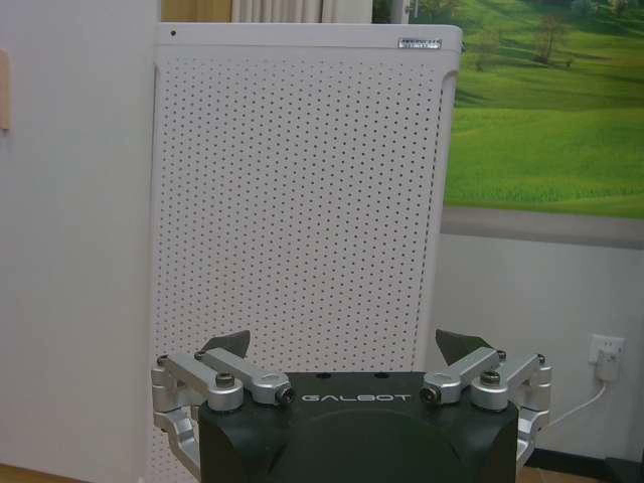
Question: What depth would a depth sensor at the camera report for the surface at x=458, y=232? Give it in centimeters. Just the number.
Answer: 118.5

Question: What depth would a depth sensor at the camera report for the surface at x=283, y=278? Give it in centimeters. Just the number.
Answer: 72.5

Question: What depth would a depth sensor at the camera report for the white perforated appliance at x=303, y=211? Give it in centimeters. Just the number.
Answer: 70.7

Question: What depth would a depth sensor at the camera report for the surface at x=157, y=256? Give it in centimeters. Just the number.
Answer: 76.4

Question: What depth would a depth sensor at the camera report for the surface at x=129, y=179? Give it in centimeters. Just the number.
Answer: 80.5

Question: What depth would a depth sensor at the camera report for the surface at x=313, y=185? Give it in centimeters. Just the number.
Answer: 70.0

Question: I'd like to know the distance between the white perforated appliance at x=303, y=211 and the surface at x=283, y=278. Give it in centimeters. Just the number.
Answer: 12.7

